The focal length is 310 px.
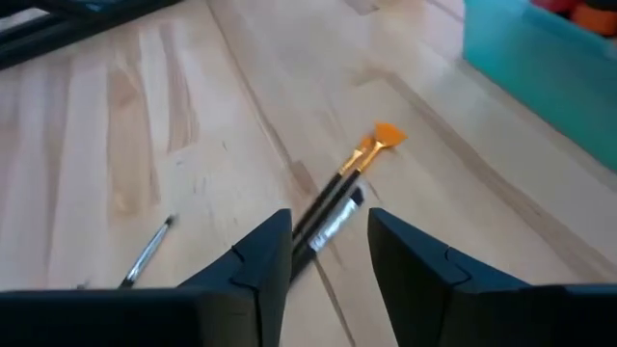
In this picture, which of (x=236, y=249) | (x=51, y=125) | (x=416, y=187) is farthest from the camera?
(x=51, y=125)

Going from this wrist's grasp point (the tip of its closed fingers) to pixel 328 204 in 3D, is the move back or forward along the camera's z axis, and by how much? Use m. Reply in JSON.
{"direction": "forward", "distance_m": 0.100}

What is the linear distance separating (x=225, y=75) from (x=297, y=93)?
0.09 metres

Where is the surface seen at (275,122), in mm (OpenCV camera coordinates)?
(-26, -40, 265)

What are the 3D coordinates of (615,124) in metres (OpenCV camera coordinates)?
(0.174, -0.026, 0.175)

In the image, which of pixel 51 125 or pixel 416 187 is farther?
pixel 51 125

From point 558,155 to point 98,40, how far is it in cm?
52.1

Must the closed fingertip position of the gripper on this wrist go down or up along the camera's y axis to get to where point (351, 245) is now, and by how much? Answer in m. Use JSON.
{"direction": "down", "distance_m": 0.027}

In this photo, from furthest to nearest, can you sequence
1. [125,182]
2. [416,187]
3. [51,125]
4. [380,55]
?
[51,125]
[380,55]
[125,182]
[416,187]

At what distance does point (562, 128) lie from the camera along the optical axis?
208 millimetres

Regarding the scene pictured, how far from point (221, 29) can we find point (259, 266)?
373 millimetres

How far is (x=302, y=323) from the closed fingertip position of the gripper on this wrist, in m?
0.09

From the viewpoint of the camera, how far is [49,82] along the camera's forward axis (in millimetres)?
376

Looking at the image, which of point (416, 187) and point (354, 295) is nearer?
point (354, 295)

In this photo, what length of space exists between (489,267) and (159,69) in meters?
0.37

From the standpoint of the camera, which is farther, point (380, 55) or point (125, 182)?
point (380, 55)

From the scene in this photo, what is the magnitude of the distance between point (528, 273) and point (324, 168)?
0.14 m

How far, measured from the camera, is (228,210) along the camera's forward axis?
0.22 metres

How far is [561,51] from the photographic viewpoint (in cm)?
18.3

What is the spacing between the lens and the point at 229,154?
10.02 inches

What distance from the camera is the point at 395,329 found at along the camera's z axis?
0.289 feet

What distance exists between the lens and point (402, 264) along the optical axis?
0.264 feet

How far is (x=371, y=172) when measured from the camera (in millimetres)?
220

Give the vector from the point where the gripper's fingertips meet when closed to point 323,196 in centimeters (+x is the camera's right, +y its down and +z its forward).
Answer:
(0.1, -0.1, 10.4)

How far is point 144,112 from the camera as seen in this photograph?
0.31m

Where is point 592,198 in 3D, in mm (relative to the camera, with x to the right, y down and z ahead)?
(168, 16, 182)

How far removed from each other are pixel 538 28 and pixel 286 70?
7.78 inches
